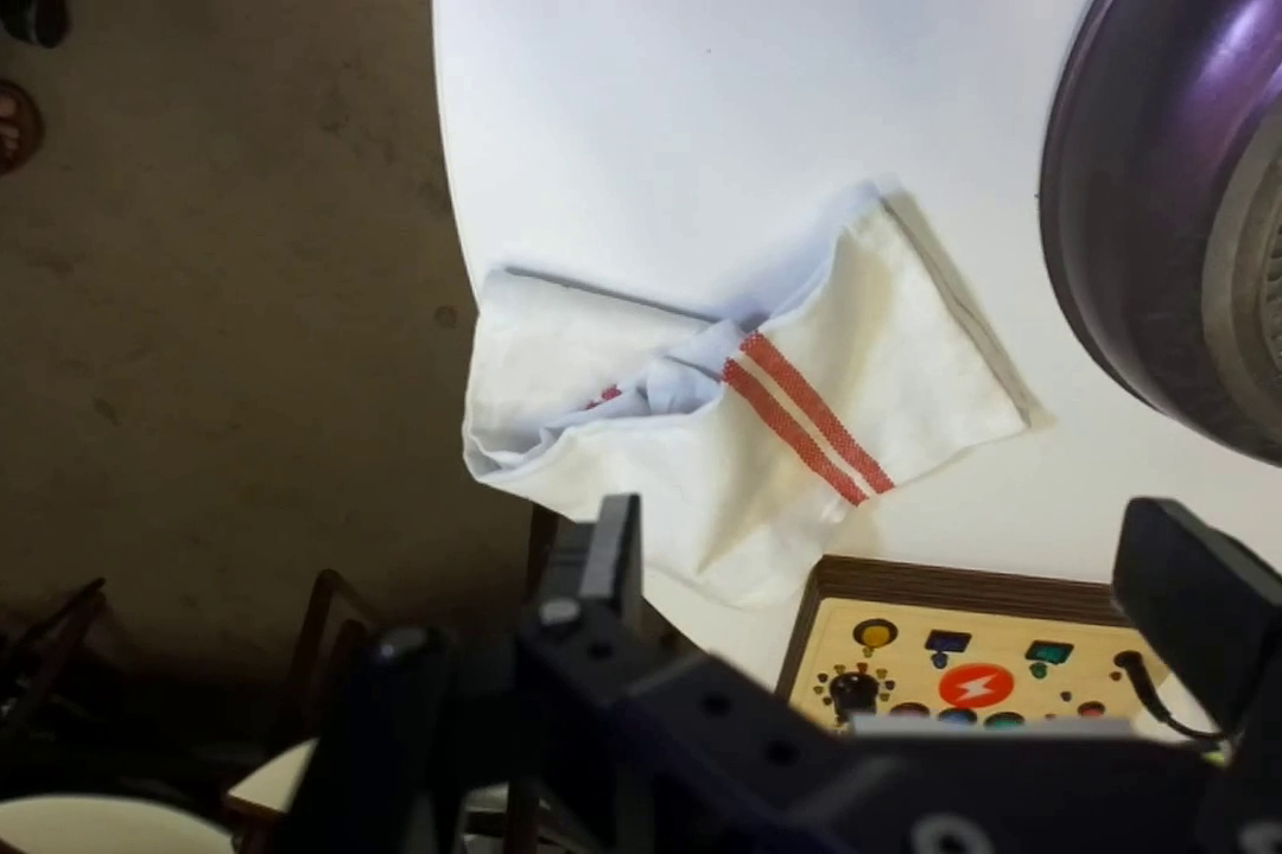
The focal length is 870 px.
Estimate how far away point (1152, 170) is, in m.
0.264
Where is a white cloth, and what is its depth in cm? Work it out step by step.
Position in the image: (755, 416)
Edges: (472, 471), (986, 363)
Size in the image = √((986 − 472)² + (471 − 363)²) = 525 px
True size ≈ 22.4 cm
Depth = focal length × true size ÷ size in the image = 870 × 22.4 ÷ 525 = 37.1 cm
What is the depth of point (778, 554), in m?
0.395
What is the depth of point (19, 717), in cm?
149.0
